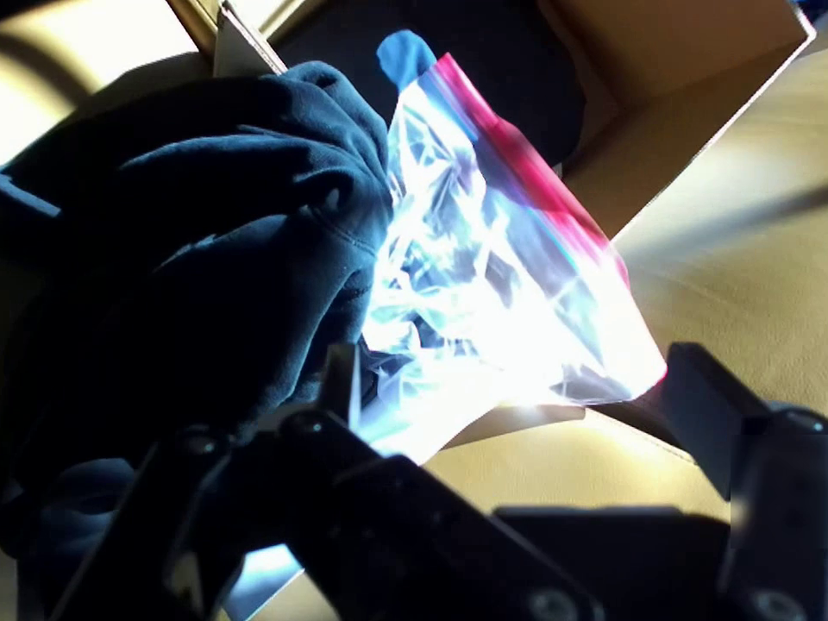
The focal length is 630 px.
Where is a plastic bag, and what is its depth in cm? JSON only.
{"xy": [504, 313], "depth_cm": 43.3}
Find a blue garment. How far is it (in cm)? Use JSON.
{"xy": [194, 205], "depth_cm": 40.0}
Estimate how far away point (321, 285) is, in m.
0.319
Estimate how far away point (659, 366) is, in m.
0.430
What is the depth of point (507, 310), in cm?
43.2
